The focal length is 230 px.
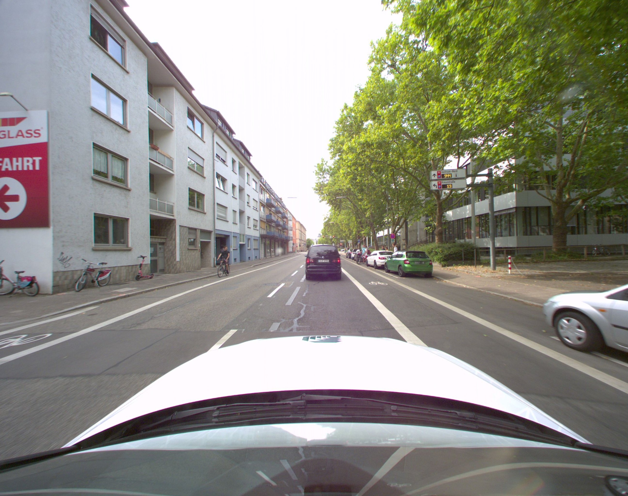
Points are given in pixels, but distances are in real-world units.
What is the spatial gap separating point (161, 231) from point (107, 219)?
2808 mm

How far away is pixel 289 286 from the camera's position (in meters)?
9.42

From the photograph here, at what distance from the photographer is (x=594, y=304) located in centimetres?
340

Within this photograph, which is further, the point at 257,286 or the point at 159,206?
the point at 159,206

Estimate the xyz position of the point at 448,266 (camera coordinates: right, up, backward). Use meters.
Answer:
(8.54, -1.31, -15.42)

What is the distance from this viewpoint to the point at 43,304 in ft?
22.6

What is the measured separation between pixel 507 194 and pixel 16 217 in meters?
36.8

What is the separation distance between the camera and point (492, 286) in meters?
9.38

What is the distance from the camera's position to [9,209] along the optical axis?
323 inches

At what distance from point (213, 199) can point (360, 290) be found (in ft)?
55.9

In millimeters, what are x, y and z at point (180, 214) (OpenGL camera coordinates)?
(-9139, 2086, -15529)

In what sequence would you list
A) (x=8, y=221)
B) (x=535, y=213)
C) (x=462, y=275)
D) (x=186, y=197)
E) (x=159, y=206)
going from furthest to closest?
(x=535, y=213) → (x=186, y=197) → (x=159, y=206) → (x=462, y=275) → (x=8, y=221)

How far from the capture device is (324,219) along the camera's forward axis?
232 ft

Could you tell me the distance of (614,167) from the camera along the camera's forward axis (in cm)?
1883

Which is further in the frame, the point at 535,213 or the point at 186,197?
the point at 535,213

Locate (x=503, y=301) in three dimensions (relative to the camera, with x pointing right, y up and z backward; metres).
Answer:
(5.46, -1.60, -6.94)

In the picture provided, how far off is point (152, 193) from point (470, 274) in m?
19.3

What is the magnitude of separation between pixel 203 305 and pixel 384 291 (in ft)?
18.8

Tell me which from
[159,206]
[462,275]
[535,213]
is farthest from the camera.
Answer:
[535,213]

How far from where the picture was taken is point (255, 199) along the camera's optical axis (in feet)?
110

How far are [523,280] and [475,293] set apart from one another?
12.0ft

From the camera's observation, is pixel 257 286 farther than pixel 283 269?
No

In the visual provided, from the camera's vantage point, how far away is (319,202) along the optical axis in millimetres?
40537
